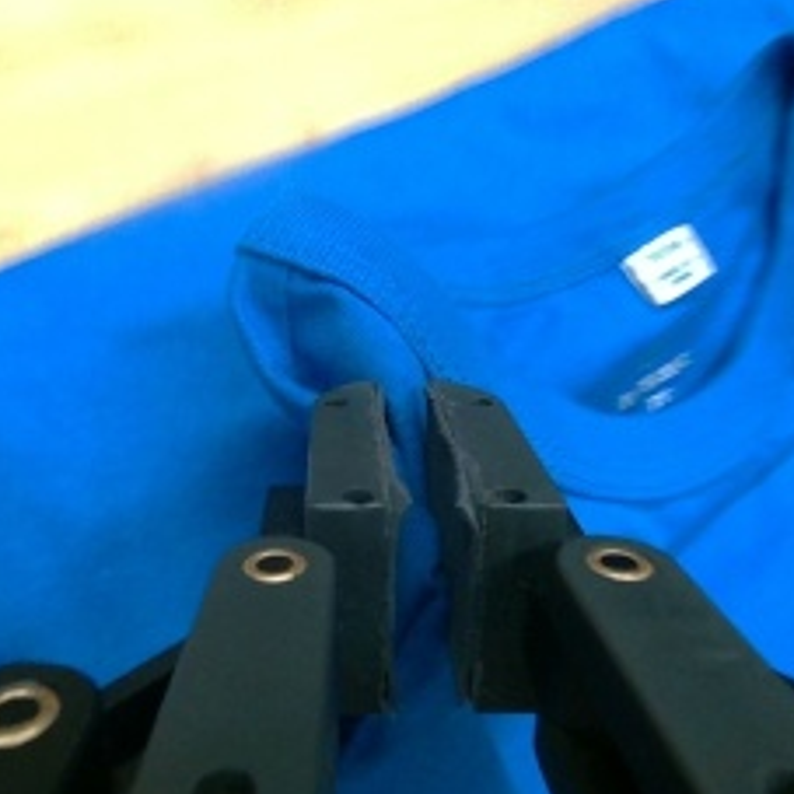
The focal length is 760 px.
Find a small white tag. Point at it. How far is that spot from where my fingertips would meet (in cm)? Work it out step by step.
Where the fingertips would meet: pixel (394, 456), depth ~ 11.4 cm
Small white tag: pixel (669, 264), depth ~ 18.5 cm
Ahead = object depth - fingertip depth = 18.5 - 11.4 = 7.1 cm
Right of the fingertips ~ 7.3 cm
Down from the fingertips ~ -4.2 cm
Total distance = sqrt(ahead**2 + right**2 + down**2) = sqrt(7.1**2 + 7.3**2 + (-4.2)**2) = 11.0 cm
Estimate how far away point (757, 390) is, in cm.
17.6
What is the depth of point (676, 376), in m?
0.176
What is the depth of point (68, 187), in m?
0.182
